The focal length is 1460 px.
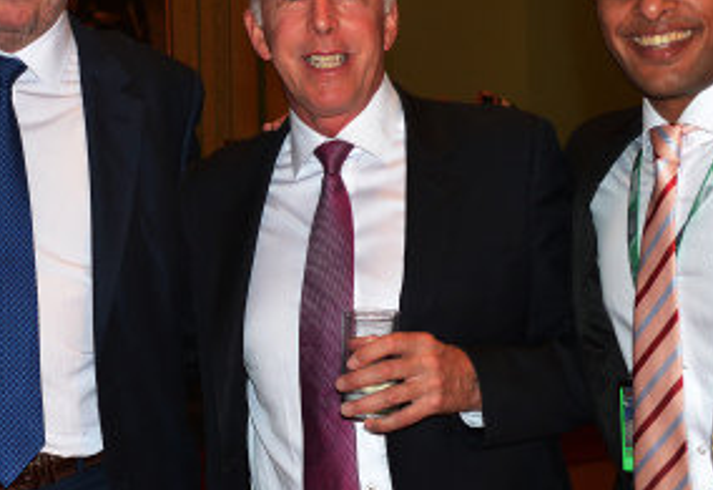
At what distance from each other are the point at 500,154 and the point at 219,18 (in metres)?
7.84

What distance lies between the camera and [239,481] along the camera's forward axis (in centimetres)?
224

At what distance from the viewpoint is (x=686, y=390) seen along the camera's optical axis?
2.06 meters

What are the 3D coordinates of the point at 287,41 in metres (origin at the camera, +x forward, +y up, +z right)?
(2.25, 0.31, -0.11)

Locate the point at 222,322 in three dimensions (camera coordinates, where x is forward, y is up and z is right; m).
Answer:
(2.23, -0.12, -0.20)

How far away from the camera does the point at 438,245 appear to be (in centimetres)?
213

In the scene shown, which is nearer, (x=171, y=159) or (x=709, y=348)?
(x=709, y=348)

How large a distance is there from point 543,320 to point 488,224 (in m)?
0.19

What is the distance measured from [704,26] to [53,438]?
1141 mm

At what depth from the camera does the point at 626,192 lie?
7.33 ft

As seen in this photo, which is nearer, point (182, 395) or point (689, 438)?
point (689, 438)

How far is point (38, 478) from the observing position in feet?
7.28

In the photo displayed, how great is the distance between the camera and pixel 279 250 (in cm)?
223

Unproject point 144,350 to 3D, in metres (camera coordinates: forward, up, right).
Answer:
(2.32, -0.17, -0.34)

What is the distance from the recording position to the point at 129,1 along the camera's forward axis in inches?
370

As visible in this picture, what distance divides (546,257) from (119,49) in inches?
33.4

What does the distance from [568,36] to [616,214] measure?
9.40 m

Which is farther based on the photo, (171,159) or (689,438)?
(171,159)

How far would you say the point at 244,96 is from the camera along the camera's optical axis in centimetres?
990

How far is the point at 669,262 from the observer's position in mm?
2048

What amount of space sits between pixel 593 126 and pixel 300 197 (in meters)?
0.53
